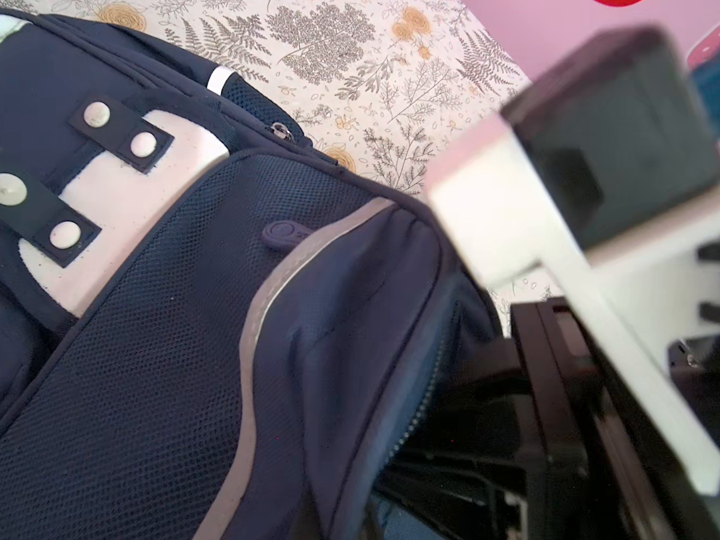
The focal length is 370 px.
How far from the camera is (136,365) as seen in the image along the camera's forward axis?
0.163 m

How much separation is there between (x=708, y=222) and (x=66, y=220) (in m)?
0.247

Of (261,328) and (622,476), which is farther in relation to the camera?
(261,328)

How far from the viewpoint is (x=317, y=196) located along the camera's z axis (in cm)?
18.4

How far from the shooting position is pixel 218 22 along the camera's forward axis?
38.5cm

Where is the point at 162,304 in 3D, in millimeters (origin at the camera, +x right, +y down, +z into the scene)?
(-99, 17, 176)

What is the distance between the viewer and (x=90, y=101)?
22.0cm

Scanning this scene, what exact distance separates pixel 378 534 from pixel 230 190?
17.6 cm

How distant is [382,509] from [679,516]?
10.4cm

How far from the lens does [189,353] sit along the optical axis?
0.557 ft

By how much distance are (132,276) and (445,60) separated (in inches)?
19.08

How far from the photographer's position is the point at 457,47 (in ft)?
1.756

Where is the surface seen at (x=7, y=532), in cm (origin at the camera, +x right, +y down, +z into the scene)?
(-13.3, 9.2, 12.6)

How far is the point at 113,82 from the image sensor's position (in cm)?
23.4

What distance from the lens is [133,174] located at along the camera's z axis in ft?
0.674

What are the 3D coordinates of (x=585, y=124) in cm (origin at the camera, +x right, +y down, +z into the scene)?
(3.7, -2.2, 6.3)

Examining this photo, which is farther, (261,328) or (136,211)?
(136,211)

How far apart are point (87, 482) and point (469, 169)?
0.177m

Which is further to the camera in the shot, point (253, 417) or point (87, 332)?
point (87, 332)

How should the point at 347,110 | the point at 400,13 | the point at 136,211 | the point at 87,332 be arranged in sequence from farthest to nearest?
1. the point at 400,13
2. the point at 347,110
3. the point at 136,211
4. the point at 87,332

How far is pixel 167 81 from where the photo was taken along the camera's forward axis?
24.5 cm

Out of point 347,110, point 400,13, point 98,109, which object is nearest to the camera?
point 98,109

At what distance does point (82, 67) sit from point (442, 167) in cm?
27.3
